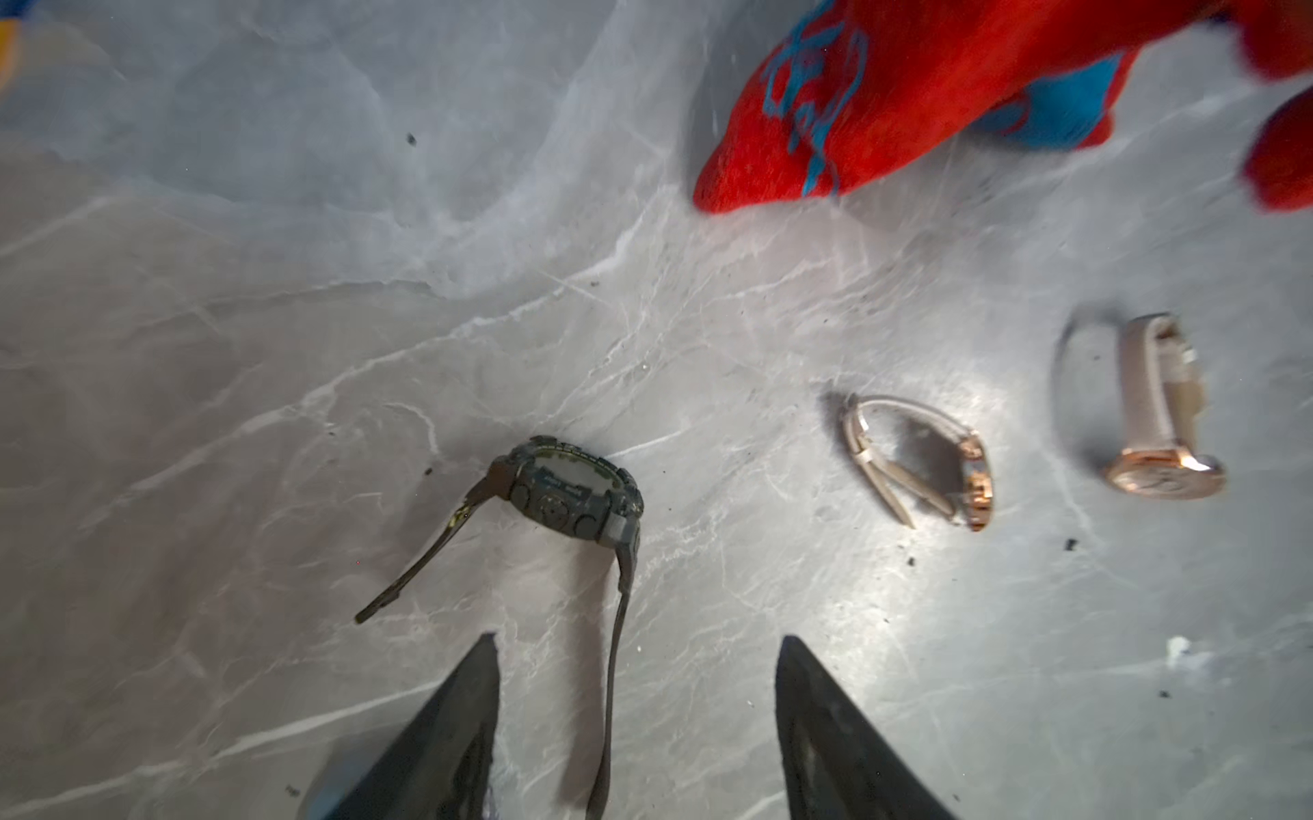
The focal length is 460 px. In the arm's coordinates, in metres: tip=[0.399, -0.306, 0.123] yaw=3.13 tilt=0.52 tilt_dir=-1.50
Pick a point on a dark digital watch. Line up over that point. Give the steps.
Dark digital watch: pixel (567, 488)
Going straight down, the gripper lands at: (654, 537)
Offset right in the picture ≈ -0.031 m
Offset up in the picture ≈ 0.025 m
Picture right, in the arm's axes = (cos(yaw), sin(yaw)) = (cos(3.13), sin(3.13)) = (-1.000, 0.012)
Picture up, in the arm's axes = (-sin(yaw), cos(yaw)) = (-0.012, -1.000)
Move = offset right × picture right + offset up × picture up = -0.031 × (-1.000, 0.012) + 0.025 × (-0.012, -1.000) = (0.031, -0.025) m
Target = tip + move = (0.399, -0.306) + (0.031, -0.025) = (0.430, -0.331) m
Length of the move = √(0.031² + (-0.025)²) = 0.040 m
Lined up already (within 0.02 m)? 0.040 ≥ 0.02, so no
